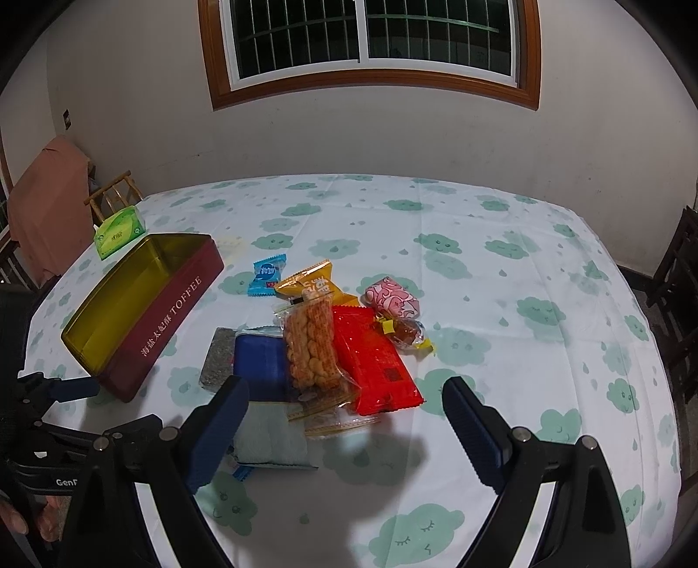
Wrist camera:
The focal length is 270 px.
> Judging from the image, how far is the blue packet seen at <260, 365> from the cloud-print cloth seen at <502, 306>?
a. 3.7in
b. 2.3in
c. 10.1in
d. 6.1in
c. 10.1in
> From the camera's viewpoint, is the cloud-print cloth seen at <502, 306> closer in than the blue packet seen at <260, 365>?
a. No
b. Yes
a. No
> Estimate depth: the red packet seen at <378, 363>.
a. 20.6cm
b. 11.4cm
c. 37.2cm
a. 20.6cm
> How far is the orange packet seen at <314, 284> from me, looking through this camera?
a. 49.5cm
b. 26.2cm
b. 26.2cm
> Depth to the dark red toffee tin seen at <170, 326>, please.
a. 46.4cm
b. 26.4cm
b. 26.4cm
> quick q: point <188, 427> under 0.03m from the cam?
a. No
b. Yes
a. No
